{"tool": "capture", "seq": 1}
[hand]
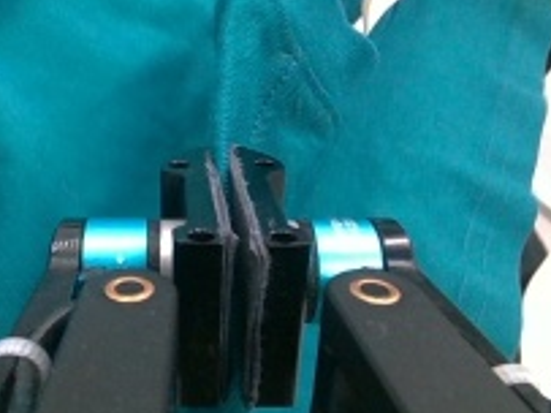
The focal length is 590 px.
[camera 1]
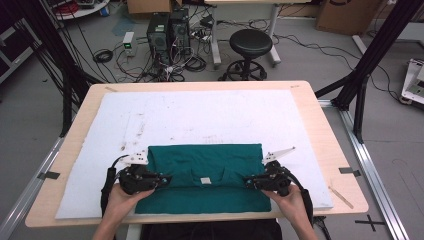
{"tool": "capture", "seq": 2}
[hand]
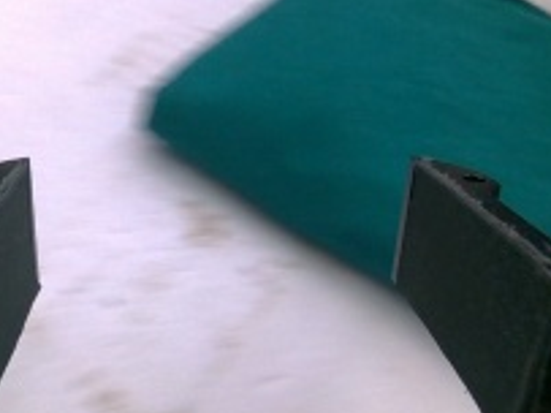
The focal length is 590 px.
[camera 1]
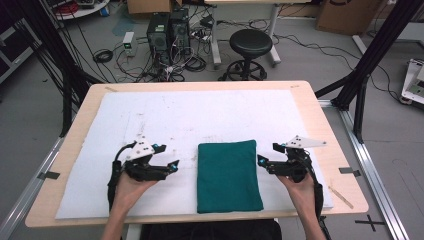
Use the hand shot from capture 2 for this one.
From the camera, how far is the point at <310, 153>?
21.5 centimeters

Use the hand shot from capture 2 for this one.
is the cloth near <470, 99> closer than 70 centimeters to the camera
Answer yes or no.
yes

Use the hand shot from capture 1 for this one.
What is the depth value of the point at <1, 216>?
12.3 centimeters

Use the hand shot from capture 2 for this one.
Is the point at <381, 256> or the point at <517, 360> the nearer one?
the point at <517, 360>

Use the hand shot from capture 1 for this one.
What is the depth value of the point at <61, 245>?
8.7 centimeters

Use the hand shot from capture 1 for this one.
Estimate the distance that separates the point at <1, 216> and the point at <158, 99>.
5.9 centimeters

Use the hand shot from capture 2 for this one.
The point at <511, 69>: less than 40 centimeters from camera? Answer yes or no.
yes

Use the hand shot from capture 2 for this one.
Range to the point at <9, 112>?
23.2 centimeters

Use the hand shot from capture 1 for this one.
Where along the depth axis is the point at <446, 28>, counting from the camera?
25.3 centimeters

